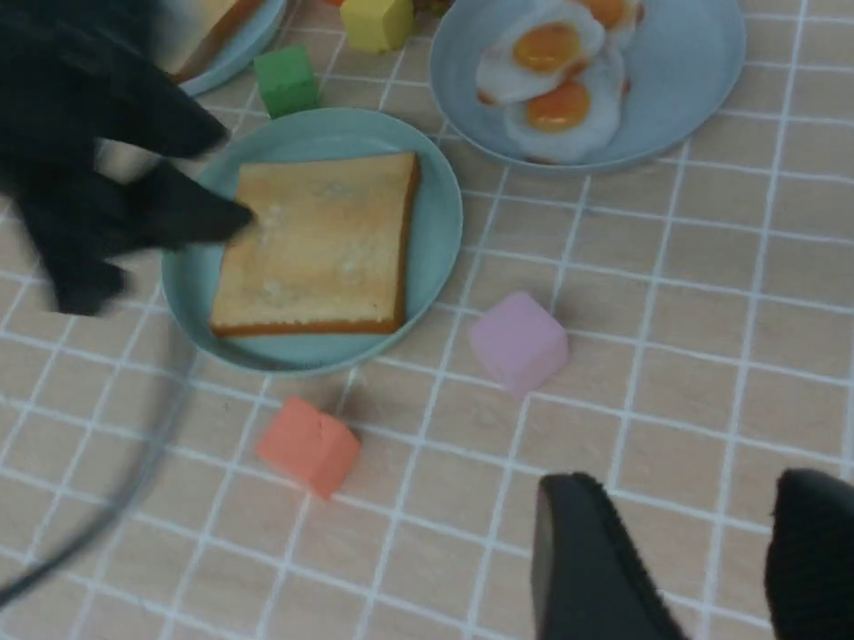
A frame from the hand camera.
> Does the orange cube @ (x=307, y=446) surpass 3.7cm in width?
Yes
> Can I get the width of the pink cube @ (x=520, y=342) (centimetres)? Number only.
4.3
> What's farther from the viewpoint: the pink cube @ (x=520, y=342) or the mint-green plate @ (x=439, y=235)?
mint-green plate
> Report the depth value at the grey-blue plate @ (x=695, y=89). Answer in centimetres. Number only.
48.1
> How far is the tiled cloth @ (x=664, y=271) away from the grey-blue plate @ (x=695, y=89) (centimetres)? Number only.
12.4
